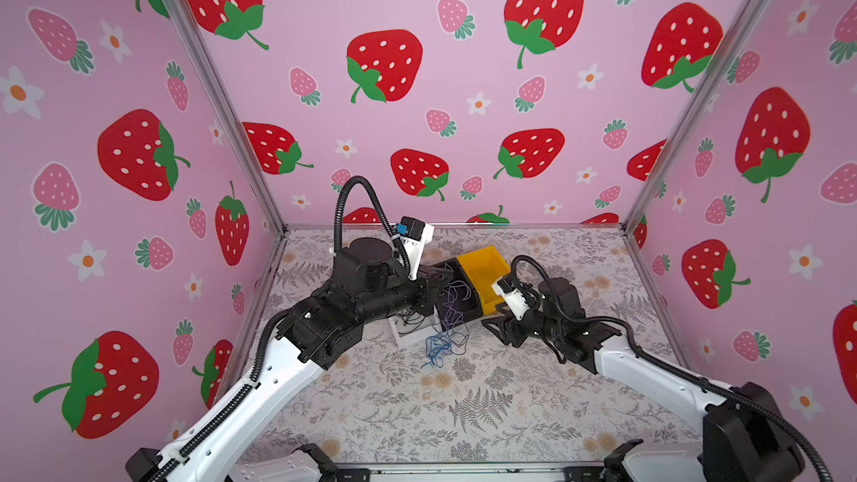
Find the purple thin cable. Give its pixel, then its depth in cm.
(439, 292), 61.6 cm
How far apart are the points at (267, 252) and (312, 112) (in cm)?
49.7
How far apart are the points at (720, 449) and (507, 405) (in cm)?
47.8
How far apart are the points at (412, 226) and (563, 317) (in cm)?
31.6
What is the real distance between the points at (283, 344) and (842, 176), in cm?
90.6
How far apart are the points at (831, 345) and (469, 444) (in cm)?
68.1
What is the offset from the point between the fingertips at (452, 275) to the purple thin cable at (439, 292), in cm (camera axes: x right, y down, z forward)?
-2.2, 2.8, -2.9
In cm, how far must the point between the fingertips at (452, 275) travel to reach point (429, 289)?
10.7
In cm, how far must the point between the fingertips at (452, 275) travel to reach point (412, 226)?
13.9
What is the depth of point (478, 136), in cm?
102.3
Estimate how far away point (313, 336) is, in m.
0.444
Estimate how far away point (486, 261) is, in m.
1.037
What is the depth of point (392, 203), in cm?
119.4
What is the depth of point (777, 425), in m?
0.437
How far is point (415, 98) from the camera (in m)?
0.940
